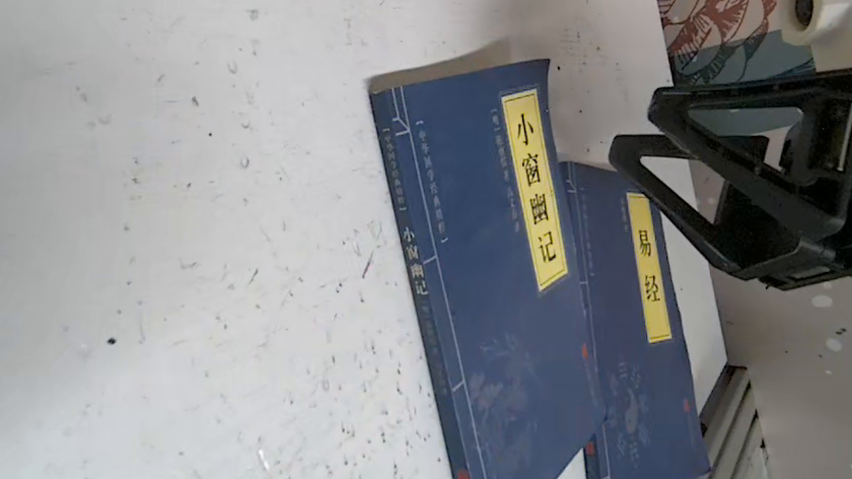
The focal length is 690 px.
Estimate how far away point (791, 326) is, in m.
0.662
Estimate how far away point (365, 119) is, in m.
0.272
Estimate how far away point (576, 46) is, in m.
0.464
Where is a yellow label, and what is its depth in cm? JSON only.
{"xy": [538, 187], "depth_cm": 34.9}
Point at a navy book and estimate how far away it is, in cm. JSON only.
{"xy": [463, 128], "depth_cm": 30.7}
